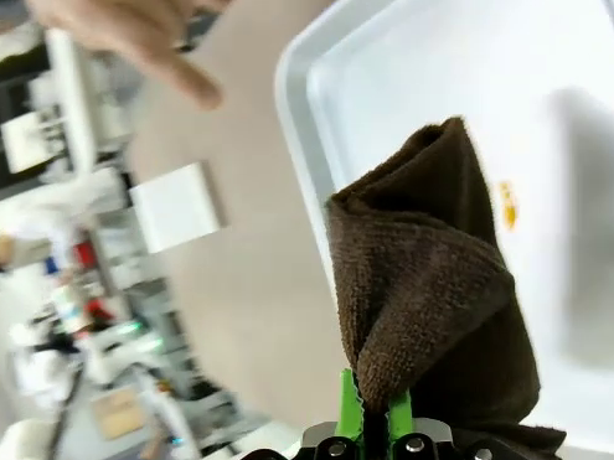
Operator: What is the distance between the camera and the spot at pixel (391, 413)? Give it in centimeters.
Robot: 11.0 cm
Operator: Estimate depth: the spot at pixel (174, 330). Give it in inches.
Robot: 92.6 in
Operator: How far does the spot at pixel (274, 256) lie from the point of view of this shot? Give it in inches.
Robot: 21.4 in
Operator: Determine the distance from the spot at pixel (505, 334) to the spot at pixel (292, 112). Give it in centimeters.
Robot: 30.3 cm
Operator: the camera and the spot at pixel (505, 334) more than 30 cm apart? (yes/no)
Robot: No
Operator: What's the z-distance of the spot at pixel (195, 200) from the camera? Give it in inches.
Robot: 24.7 in
